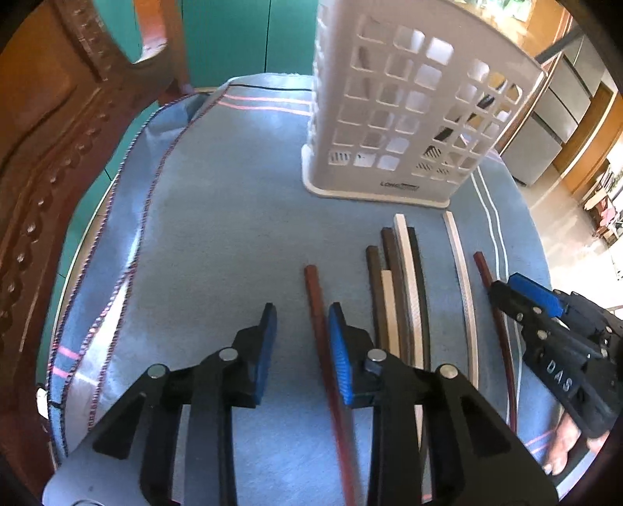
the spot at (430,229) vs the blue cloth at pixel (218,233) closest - the blue cloth at pixel (218,233)
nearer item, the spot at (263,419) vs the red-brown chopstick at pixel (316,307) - the spot at (263,419)
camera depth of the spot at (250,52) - 0.813 meters
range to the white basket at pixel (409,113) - 0.107 meters
